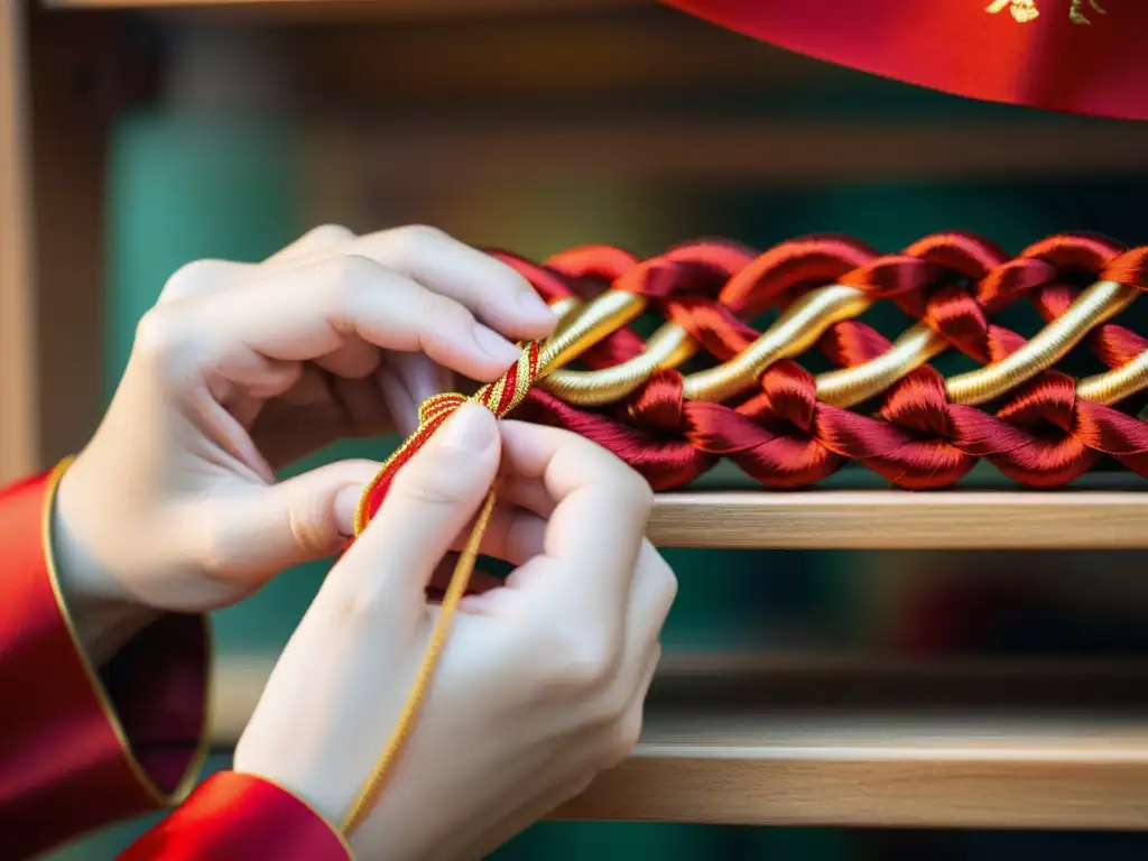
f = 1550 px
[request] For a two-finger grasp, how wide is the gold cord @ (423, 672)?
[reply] It measures about 0.4 centimetres.
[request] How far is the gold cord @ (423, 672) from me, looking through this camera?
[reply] It's 39.4 centimetres away.
